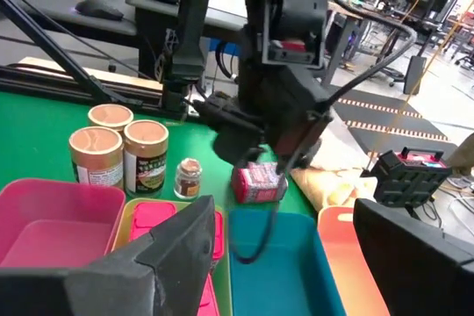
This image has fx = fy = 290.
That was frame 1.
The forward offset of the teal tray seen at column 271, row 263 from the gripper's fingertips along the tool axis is 9.4 in.
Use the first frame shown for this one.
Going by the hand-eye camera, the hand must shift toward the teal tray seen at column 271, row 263 down.
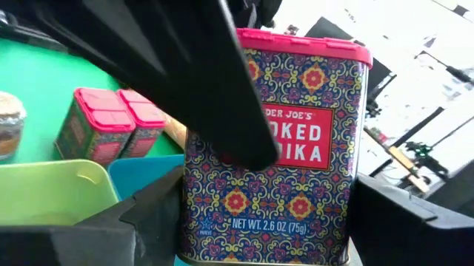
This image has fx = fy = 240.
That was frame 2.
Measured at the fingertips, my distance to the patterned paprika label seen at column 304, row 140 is 1.4 in.
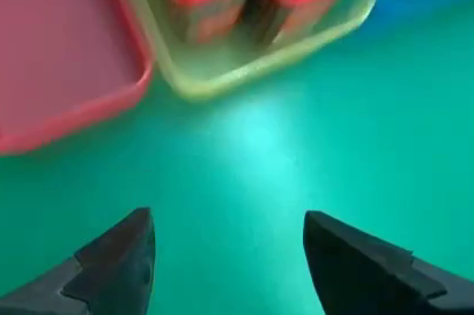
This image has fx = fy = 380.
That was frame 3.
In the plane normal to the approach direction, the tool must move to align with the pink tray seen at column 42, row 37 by 4.9 in left and 1.7 in up.
